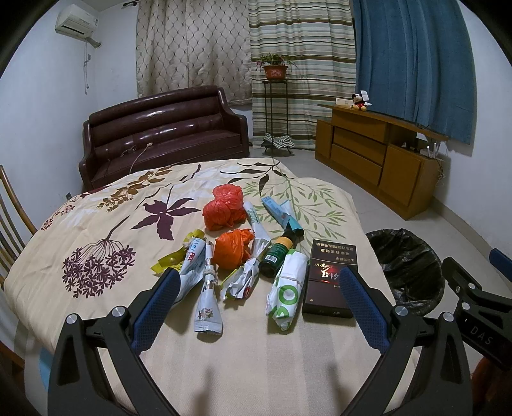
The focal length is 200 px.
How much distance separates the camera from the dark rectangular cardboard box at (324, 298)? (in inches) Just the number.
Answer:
6.5
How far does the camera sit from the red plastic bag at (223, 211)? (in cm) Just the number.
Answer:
27.6
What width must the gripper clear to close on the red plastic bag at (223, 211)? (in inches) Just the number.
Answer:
2.4
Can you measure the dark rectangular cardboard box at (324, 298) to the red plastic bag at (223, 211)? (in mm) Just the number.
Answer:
178
